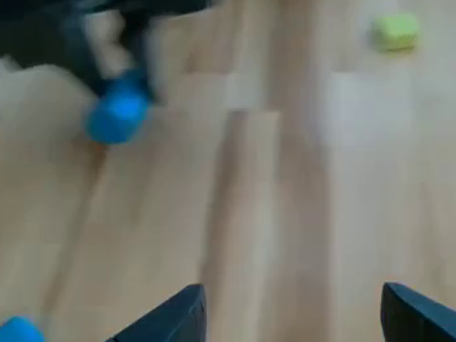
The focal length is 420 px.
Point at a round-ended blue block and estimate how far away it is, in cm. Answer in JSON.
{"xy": [116, 116], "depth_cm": 28.9}
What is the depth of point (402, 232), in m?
0.290
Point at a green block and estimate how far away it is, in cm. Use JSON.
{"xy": [395, 27], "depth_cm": 36.8}
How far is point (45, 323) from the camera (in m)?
0.268
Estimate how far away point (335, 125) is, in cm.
33.6
